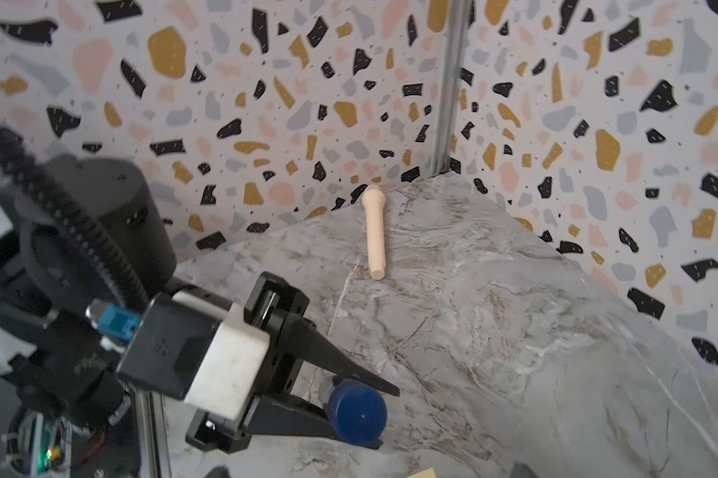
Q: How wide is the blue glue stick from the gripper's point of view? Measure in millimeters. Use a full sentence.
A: The blue glue stick has a width of 29 mm.
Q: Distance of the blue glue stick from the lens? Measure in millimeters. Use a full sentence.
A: The blue glue stick is at a depth of 164 mm.
